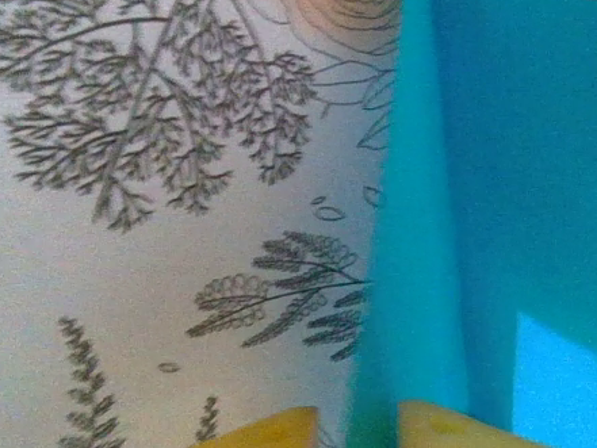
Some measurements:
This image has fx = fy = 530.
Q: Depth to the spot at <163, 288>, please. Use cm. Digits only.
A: 9.1
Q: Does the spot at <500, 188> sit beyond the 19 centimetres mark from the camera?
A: No.
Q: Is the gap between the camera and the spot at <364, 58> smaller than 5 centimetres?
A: No.
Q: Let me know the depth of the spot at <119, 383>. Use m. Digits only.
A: 0.090
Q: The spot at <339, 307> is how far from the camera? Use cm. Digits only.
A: 10.4
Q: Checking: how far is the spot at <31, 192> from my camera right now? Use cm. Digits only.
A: 8.1
